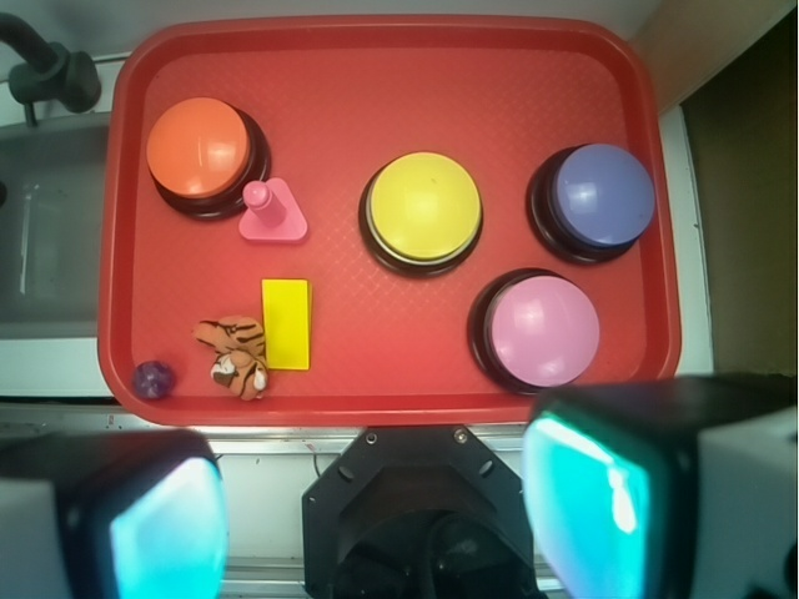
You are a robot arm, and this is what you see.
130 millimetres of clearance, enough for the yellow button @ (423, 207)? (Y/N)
Y
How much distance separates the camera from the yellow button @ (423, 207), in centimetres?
That's 26.4 centimetres.
